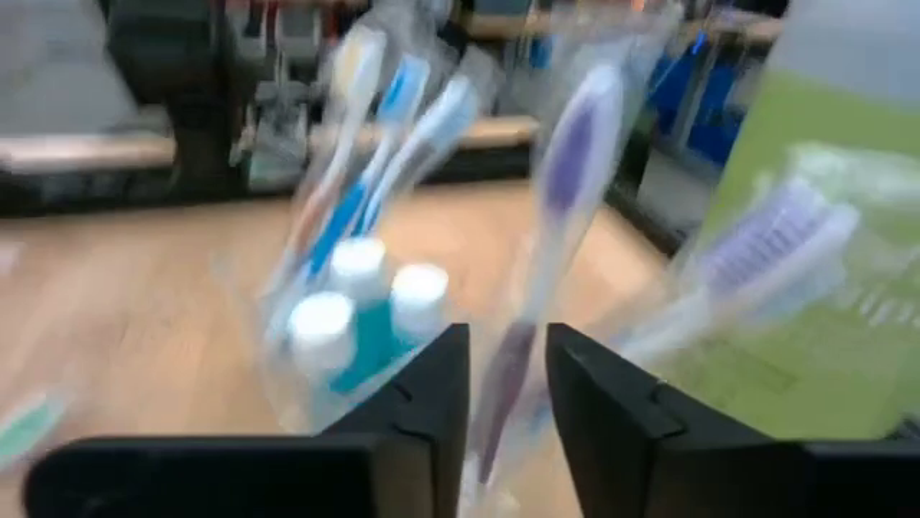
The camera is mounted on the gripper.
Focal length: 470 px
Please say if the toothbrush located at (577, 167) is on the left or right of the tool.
right
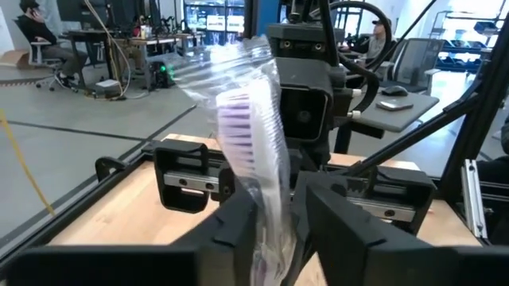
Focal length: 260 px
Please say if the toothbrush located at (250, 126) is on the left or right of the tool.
left
